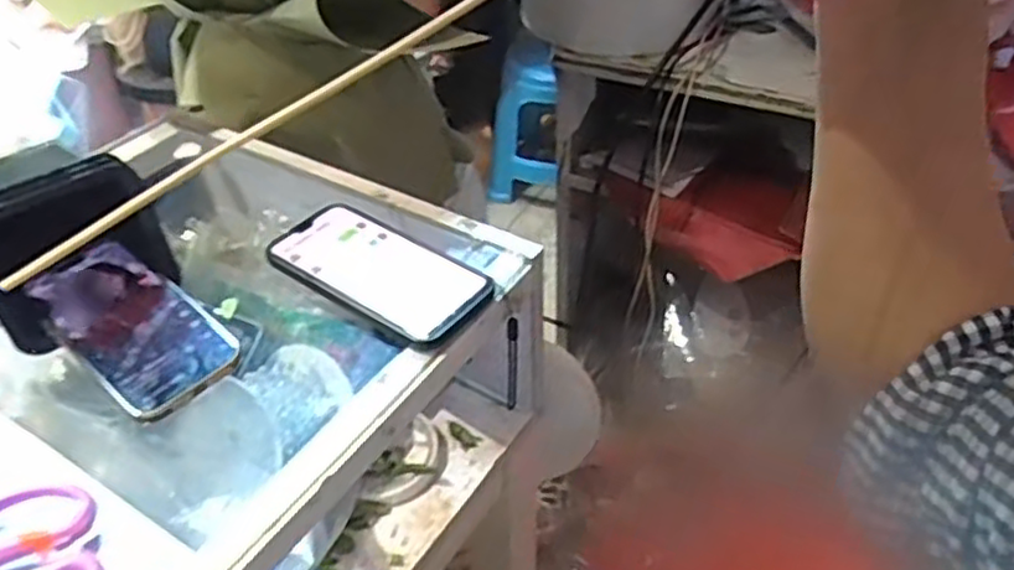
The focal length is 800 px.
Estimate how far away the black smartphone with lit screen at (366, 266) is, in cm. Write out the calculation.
Opposite edges: (289, 228), (465, 316)
Actual size parallel to the image plane ≈ 13.5 cm
Size in the image = sqrt((465 - 289)^2 + (316 - 228)^2) = 197 px
Distance from the camera = focal length * actual size / size in the image = 800 * 13.5 / 197 = 54.8 cm
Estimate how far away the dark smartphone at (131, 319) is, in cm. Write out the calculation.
Opposite edges: (65, 262), (197, 395)
Actual size parallel to the image plane ≈ 11.8 cm
Size in the image = sqrt((197 - 65)^2 + (395 - 262)^2) = 187 px
Distance from the camera = focal length * actual size / size in the image = 800 * 11.8 / 187 = 50.5 cm
